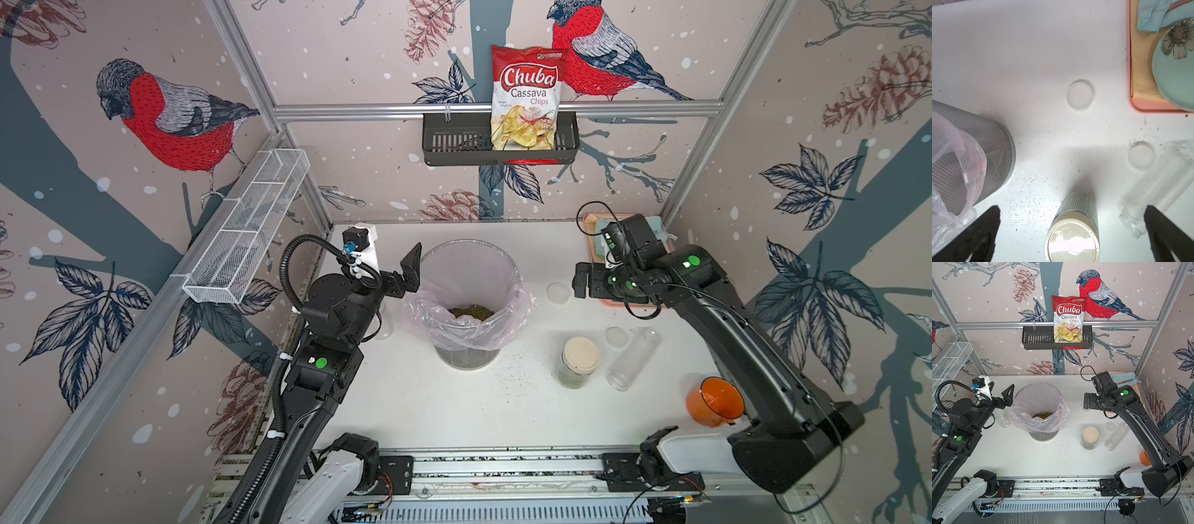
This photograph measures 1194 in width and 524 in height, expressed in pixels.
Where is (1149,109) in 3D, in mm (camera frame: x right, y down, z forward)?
(201, -47, 331)

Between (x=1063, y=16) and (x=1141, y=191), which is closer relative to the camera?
(x=1141, y=191)

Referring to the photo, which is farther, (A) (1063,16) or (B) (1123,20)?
(A) (1063,16)

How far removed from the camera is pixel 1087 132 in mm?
357

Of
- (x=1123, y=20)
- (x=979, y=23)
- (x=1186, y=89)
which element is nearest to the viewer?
(x=1186, y=89)

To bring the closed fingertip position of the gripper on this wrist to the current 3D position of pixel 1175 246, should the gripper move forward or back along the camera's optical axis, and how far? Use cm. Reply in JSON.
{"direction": "back", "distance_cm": 3.3}

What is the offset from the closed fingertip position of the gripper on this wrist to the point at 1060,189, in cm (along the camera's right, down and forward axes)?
(-1.1, 8.2, 26.4)

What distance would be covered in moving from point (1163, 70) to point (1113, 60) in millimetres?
116

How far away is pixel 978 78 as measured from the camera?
42.6 centimetres

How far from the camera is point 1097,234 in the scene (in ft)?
0.691

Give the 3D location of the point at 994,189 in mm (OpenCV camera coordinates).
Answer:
(-152, 124, 341)

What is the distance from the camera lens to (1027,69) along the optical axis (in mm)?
400

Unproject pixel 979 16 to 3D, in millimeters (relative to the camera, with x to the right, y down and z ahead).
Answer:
(-243, -314, 443)

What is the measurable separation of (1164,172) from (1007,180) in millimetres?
372

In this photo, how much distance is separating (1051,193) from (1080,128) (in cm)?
16.5

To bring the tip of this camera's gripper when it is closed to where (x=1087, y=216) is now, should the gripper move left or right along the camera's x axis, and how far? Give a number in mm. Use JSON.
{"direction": "right", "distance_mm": 32}

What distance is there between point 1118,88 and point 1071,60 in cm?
13.6

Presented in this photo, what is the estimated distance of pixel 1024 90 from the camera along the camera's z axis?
0.397 meters

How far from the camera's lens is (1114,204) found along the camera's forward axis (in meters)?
0.334

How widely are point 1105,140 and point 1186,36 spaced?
28.5 centimetres

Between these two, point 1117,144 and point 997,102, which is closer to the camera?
point 1117,144

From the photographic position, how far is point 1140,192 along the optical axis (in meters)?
0.324

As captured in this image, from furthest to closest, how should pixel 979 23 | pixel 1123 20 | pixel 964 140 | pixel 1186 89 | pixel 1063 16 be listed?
pixel 979 23, pixel 1063 16, pixel 1123 20, pixel 1186 89, pixel 964 140

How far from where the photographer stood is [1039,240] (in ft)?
1.184

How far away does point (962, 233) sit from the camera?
0.249 ft

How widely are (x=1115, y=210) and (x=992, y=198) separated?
309 millimetres

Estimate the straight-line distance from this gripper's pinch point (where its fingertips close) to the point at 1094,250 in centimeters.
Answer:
15.3
